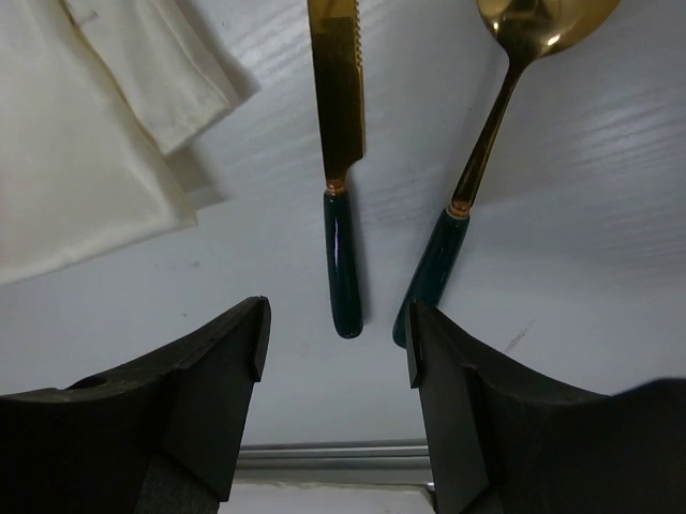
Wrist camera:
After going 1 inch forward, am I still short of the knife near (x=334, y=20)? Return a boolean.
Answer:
True
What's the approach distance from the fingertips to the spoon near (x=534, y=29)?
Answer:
I'd say 4.2 centimetres.
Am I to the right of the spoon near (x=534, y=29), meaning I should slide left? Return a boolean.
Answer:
False
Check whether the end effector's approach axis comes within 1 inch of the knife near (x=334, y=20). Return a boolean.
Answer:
False
